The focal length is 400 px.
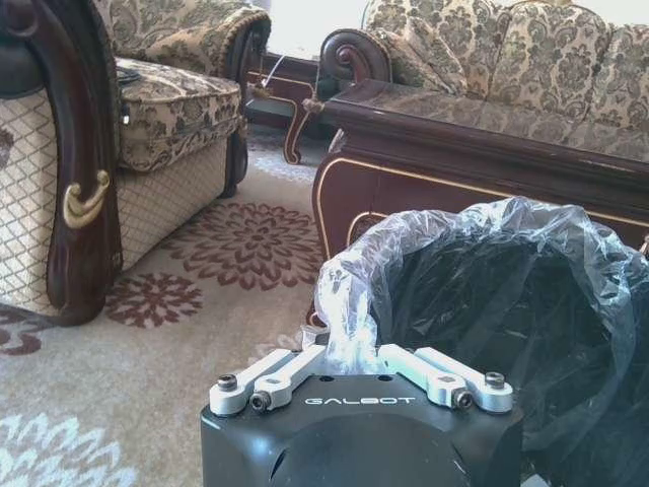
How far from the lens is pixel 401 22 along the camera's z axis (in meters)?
2.058

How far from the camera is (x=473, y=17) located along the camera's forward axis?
204.8 cm

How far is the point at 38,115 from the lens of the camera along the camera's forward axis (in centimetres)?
60.1

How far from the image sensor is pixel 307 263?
1.174 metres

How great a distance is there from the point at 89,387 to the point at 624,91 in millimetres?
2576

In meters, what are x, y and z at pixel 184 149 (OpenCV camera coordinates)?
(-0.329, -0.232, 0.925)

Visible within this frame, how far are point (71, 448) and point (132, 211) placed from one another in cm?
48.3

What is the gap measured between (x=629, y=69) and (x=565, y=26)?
15.16 inches

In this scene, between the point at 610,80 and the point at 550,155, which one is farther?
the point at 610,80

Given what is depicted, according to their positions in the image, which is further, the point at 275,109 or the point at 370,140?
the point at 275,109

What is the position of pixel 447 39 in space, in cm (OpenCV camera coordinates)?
(63.4, -109.5, 206.0)

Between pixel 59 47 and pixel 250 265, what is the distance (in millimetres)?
657

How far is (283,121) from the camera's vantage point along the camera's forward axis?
8.619ft

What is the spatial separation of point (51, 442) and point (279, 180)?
4.432 feet

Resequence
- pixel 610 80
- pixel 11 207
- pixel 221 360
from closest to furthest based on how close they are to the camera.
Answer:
1. pixel 11 207
2. pixel 221 360
3. pixel 610 80

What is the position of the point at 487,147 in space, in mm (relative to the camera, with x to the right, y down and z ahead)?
(266, -168, 655)

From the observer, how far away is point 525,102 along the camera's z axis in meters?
2.106

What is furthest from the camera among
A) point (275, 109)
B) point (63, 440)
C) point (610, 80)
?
point (275, 109)

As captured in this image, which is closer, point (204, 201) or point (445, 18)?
point (204, 201)

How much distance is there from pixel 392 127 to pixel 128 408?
63.8 cm

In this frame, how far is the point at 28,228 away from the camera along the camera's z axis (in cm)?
65.9

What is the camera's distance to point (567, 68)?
2053 millimetres

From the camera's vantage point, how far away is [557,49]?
80.23 inches
